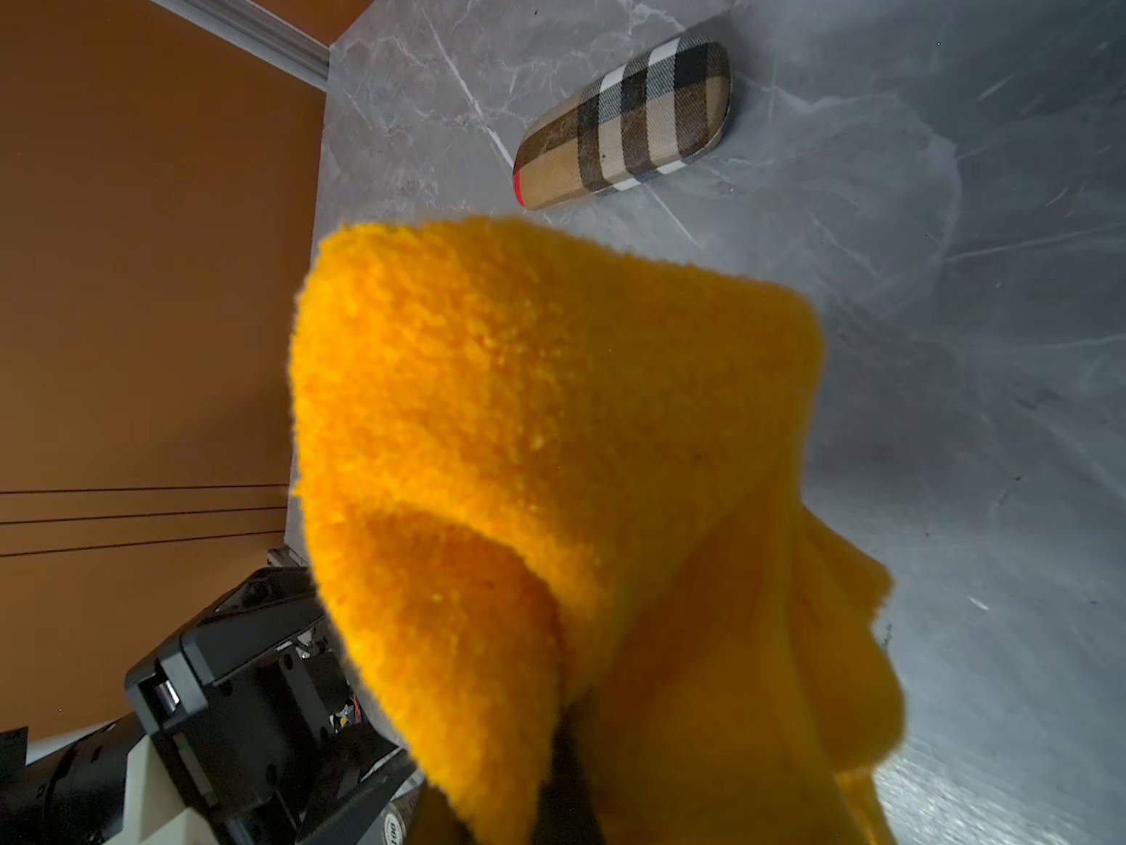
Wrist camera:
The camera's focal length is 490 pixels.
How wide is the plaid brown case where the fingers would close on it (centimetres)?
Answer: around 7 centimetres
Please, the length of the plaid brown case (centimetres)?
Answer: around 15 centimetres
Checking: how far is the plaid brown case from my camera right now (centimetres)?
Answer: around 28 centimetres
